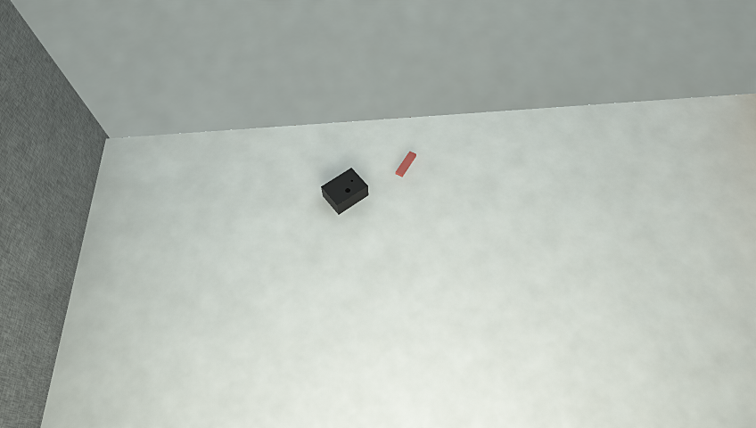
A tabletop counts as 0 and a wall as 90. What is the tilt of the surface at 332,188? 0°
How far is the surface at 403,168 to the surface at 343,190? 14 centimeters
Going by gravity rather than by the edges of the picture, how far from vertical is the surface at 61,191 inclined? 0°
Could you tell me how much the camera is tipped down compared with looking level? 60°
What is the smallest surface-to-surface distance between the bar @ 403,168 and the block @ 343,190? 8 centimeters
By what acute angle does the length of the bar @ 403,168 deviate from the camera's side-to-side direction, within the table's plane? 60°
